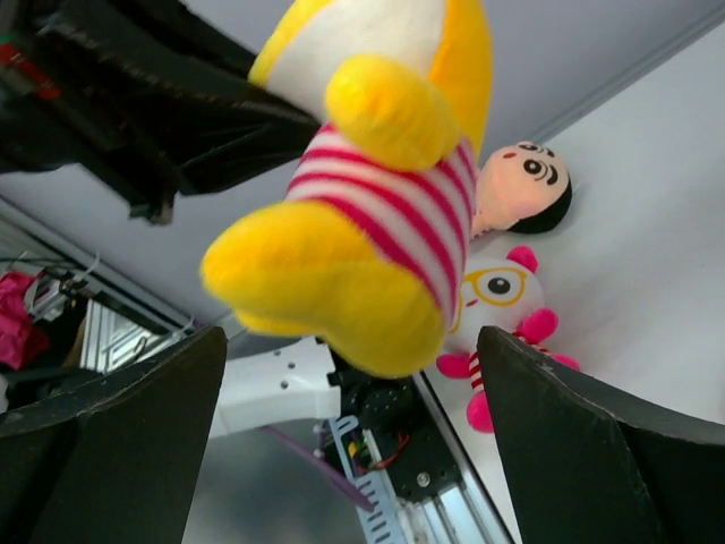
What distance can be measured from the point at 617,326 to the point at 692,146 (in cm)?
24.9

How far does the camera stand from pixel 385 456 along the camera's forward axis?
48.1cm

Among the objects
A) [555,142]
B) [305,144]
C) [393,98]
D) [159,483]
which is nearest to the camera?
[159,483]

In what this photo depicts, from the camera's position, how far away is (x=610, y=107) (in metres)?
0.604

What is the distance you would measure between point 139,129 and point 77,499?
5.51 inches

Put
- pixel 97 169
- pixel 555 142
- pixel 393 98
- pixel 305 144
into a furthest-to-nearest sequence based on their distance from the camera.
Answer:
pixel 555 142, pixel 305 144, pixel 97 169, pixel 393 98

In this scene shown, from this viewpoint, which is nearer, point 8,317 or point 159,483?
point 159,483

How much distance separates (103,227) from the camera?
0.571m

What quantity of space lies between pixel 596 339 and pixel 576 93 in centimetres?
42.2

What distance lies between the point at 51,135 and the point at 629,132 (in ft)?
2.062

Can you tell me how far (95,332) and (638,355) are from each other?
3.058 feet

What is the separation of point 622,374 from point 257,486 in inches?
16.91

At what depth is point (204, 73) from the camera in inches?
6.45

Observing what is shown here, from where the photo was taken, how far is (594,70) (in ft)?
2.172

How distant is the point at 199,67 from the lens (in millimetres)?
163

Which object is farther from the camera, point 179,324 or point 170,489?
point 179,324

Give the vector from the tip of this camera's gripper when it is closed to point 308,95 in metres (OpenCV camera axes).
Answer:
(-0.017, -0.088, 0.018)

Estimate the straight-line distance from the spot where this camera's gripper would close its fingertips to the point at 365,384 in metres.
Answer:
0.259

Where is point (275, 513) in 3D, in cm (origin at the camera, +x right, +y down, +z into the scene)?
(-10.1, 27.7, 51.3)

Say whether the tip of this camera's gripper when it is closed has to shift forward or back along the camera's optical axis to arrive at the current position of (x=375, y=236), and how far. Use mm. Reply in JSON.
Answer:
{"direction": "back", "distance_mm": 23}

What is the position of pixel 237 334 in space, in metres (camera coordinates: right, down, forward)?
(-0.200, 0.094, 0.708)

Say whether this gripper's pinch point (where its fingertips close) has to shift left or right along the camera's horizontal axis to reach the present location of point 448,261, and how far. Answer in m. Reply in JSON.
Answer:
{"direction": "right", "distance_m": 0.030}

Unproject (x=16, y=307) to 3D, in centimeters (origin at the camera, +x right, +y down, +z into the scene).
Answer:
(-77.3, 7.1, 97.9)

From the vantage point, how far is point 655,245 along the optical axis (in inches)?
18.61

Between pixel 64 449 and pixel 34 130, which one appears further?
pixel 34 130

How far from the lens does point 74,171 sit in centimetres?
51.4

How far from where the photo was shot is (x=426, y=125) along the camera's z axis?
12.9 centimetres
